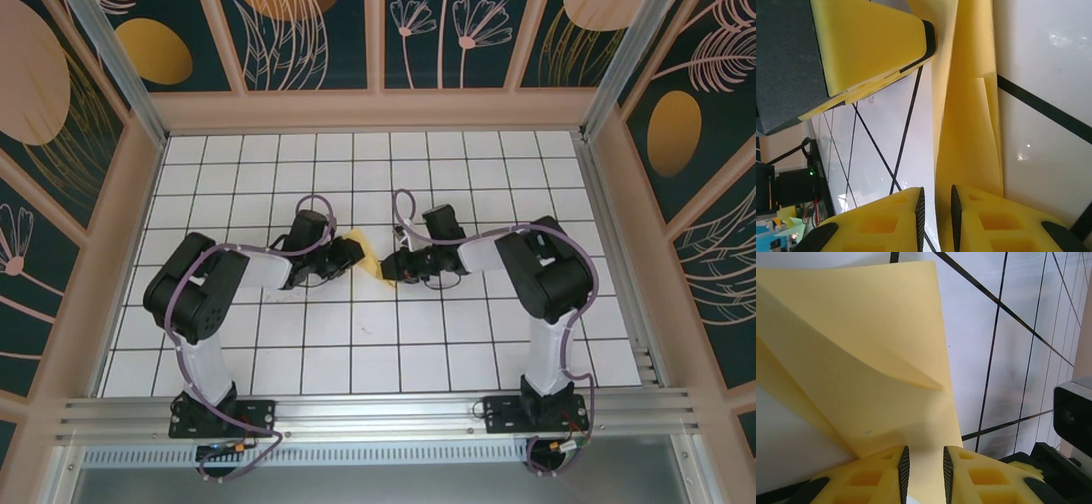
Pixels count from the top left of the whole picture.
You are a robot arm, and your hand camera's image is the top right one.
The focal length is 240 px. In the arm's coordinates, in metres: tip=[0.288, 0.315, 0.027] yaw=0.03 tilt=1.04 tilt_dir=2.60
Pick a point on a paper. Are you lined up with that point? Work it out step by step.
Paper: at (969, 115)
Spot straight below the gripper: (969, 190)
Error right in the picture: about 0.006 m
Error up in the picture: about 0.033 m
Picture right, in the arm's axes = (cos(yaw), sin(yaw)) = (cos(0.03), sin(0.03)) = (1.000, 0.030)
Picture up, in the arm's axes = (-sin(yaw), cos(yaw)) = (-0.030, 1.000)
Move = error right * picture right + error up * picture up = 0.006 * (1.000, 0.030) + 0.033 * (-0.030, 1.000) = (0.005, 0.033) m
Goal = tip + move = (0.288, 0.315) + (0.005, 0.033) = (0.293, 0.348) m
Distance to move = sqrt(0.005^2 + 0.033^2) = 0.033 m
Lined up (within 0.02 m)? 0.033 >= 0.02, so no
